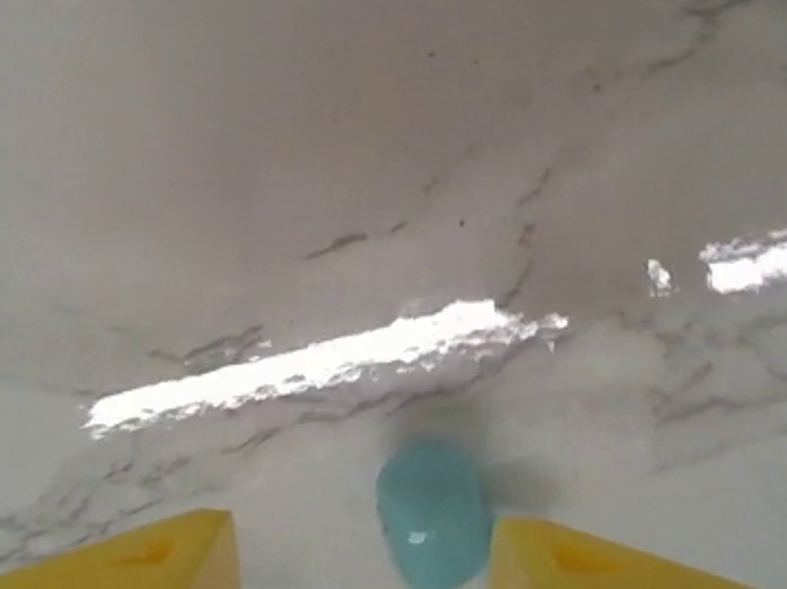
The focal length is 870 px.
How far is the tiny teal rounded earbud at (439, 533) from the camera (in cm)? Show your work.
Actual size ~ 2.0 cm
Edges: (413, 445), (456, 588)
Apparent size = sqrt((456 - 413)**2 + (588 - 445)**2) = 149 px
Depth = focal length * actual size / apparent size = 870 * 2.0 / 149 = 11.7 cm
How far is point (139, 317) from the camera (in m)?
0.124
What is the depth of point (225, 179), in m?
0.113
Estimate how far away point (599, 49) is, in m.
0.099
